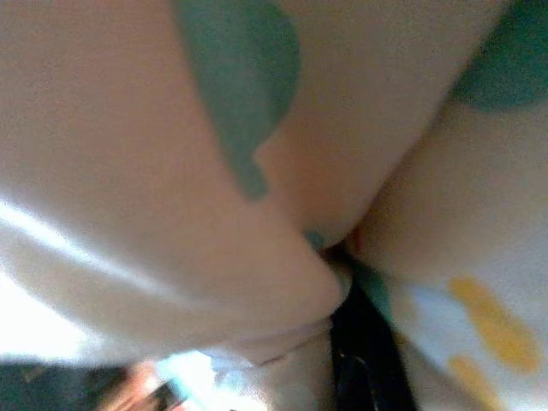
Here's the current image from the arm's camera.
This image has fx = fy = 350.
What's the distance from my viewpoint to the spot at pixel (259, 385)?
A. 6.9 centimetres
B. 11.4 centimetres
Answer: A
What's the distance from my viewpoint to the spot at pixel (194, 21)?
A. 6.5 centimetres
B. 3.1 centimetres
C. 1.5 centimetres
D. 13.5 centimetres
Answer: A
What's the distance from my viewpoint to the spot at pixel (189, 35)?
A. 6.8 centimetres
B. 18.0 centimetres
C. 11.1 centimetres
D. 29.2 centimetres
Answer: A
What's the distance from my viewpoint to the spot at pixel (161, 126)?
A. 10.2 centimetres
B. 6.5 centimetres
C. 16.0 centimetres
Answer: B
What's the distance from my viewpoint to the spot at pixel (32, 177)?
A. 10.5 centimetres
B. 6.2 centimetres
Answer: B
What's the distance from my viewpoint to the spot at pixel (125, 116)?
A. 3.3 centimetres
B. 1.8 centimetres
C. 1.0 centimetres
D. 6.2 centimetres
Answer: D
